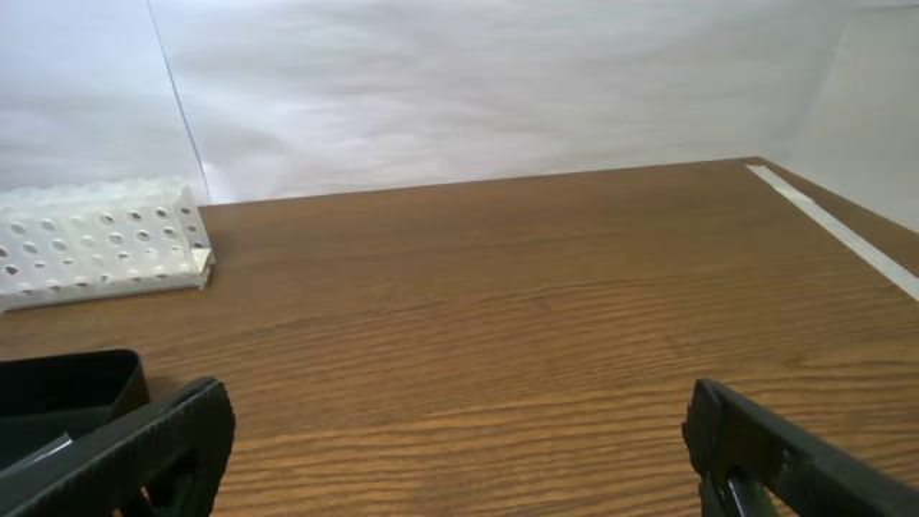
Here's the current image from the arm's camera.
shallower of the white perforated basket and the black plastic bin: black plastic bin
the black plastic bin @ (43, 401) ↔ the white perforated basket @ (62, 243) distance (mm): 154
